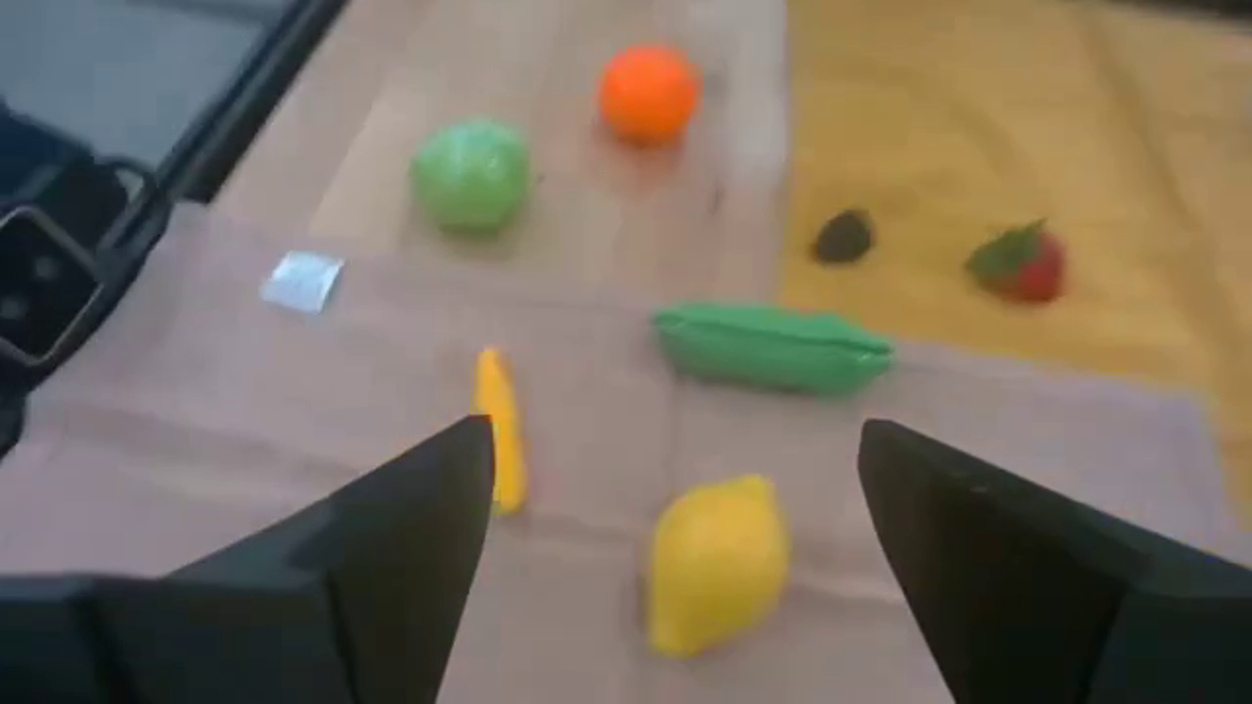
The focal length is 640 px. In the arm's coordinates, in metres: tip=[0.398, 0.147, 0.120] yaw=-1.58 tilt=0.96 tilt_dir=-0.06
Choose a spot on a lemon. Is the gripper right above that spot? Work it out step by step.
Lemon: at (718, 562)
Spot straight below the gripper: (623, 615)
Error right in the picture ≈ 0.025 m
Error up in the picture ≈ 0.008 m
Picture right, in the arm's axes = (cos(yaw), sin(yaw)) = (cos(-1.58), sin(-1.58)) = (-0.009, -1.000)
Picture up, in the arm's axes = (-sin(yaw), cos(yaw)) = (1.000, -0.009)
Move = error right × picture right + error up × picture up = 0.025 × (-0.009, -1.000) + 0.008 × (1.000, -0.009) = (0.008, -0.025) m
New position = tip + move = (0.398, 0.147) + (0.008, -0.025) = (0.406, 0.122) m
Length of the move = √(0.008² + (-0.025)²) = 0.026 m
Lined up (within 0.02 m)? 0.026 ≥ 0.02, so no
